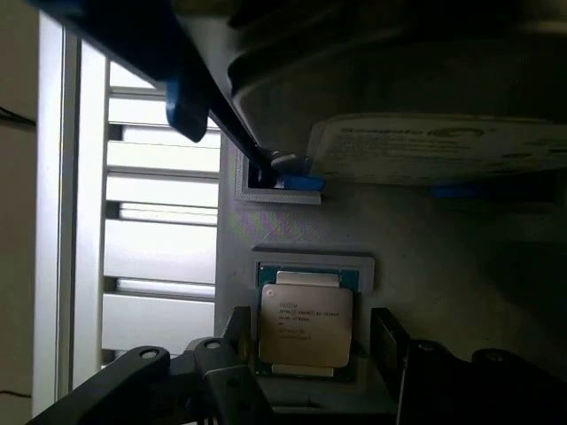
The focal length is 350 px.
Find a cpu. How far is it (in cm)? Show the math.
Pixel: (306, 325)
Edge pixels: (302, 375), (309, 268)
Size in pixels = sqrt((309 - 302)^2 + (375 - 268)^2) = 107 px
True size ≈ 4.9 cm
Distance = focal length * true size / size in pixels = 350 * 4.9 / 107 = 16.0 cm
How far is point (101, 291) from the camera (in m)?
0.18
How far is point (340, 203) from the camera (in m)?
0.16
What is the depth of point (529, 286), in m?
0.16
